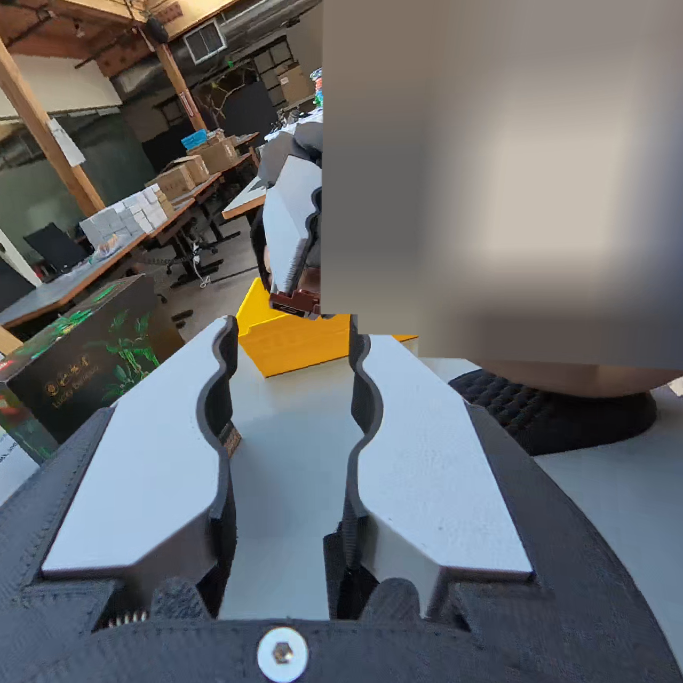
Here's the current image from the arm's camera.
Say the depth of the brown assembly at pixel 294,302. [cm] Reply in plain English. From the viewpoint of this photo, the brown assembly at pixel 294,302 is 16.1 cm away.
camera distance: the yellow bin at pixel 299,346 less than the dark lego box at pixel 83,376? No
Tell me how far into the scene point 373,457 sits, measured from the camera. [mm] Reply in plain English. Point 373,457 is at a depth of 81 mm.
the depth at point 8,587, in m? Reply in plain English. The camera is separated from point 8,587 by 0.055 m.
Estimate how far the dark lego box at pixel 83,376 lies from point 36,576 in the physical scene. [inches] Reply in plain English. The Euclidean distance from point 36,576 to the dark lego box at pixel 83,376 measures 14.6 in.
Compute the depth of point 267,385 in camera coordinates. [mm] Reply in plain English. From the lens, point 267,385 is about 684 mm away.
